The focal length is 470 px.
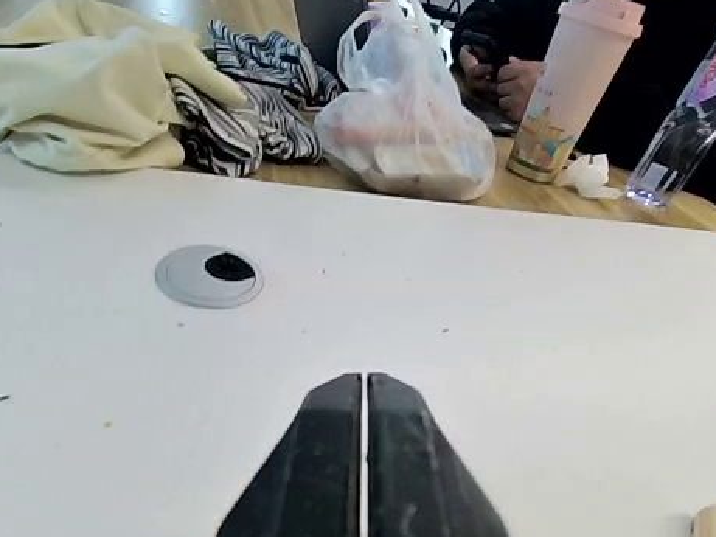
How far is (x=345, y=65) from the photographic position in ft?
1.64

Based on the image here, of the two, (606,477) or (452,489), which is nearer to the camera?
(452,489)

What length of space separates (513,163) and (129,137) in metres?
0.46

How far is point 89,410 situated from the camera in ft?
0.62

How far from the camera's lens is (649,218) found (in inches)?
23.40

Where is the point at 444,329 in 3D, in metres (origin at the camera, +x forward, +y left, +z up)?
(0.290, -0.054, -0.038)

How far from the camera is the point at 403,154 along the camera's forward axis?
1.535 ft

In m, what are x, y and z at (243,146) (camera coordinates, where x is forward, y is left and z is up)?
(0.426, 0.099, 0.103)

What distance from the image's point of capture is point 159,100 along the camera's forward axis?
14.30 inches

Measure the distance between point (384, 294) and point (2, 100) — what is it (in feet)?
0.92

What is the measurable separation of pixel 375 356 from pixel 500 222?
23.3cm

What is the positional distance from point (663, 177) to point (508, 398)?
1.648 feet

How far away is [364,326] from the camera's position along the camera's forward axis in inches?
10.82

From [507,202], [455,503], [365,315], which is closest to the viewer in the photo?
[455,503]

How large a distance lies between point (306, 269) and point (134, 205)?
12.4 cm

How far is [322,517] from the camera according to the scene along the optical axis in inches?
2.22

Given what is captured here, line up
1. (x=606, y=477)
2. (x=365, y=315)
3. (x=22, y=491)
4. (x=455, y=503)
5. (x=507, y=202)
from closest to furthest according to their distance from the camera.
1. (x=455, y=503)
2. (x=22, y=491)
3. (x=606, y=477)
4. (x=365, y=315)
5. (x=507, y=202)

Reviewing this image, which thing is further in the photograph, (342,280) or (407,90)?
(407,90)

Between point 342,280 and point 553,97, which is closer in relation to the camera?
point 342,280

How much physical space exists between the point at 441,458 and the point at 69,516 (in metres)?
0.15

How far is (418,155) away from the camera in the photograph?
46.9 cm

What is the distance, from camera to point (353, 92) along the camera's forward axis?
479 millimetres

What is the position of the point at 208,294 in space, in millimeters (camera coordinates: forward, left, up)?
(267, 85, -15)
